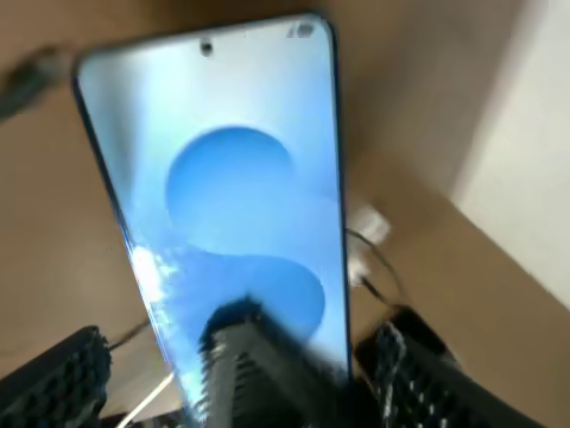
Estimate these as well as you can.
The camera is separated from the phone seen at <209, 101> by four inches.
